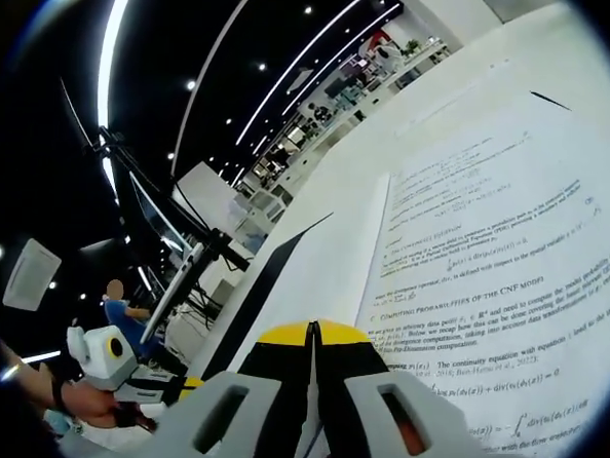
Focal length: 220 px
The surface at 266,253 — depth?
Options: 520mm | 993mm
520mm

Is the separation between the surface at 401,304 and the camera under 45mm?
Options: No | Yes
No

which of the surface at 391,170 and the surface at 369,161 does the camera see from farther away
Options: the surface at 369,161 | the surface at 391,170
the surface at 369,161

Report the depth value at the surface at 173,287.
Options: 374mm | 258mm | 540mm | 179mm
374mm

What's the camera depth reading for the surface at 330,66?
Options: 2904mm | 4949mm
4949mm

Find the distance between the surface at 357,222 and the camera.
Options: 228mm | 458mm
228mm

